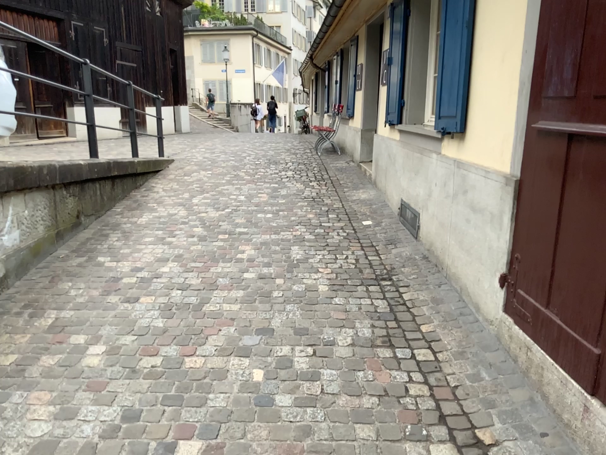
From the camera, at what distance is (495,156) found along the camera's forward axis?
260 centimetres

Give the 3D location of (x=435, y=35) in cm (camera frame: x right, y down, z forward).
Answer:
(94, -132, 341)

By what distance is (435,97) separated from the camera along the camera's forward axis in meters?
3.40

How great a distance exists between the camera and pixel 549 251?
2066mm

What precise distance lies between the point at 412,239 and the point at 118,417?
2.92 m

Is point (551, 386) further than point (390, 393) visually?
No

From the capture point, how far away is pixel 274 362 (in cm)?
258

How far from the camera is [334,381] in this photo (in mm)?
2422

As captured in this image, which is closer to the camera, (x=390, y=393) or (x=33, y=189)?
(x=390, y=393)

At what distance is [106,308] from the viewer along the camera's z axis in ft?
10.3

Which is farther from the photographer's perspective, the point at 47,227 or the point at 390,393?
the point at 47,227

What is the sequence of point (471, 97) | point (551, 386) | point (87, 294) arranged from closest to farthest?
point (551, 386), point (471, 97), point (87, 294)

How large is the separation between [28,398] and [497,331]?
2.29 meters

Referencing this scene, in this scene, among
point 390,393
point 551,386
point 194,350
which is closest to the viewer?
point 551,386

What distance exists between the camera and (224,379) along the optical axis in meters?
2.44

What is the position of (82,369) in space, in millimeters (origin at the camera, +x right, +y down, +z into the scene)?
(-1075, 709, 2482)

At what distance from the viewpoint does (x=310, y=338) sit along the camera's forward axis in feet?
9.25

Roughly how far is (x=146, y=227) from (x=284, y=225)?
133cm

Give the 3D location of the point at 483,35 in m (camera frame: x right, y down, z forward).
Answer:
(1.02, -1.06, 2.75)

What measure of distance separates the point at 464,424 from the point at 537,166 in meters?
1.16

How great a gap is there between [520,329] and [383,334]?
80 cm

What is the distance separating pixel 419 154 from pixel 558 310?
7.07 feet

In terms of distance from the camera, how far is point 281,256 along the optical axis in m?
4.12
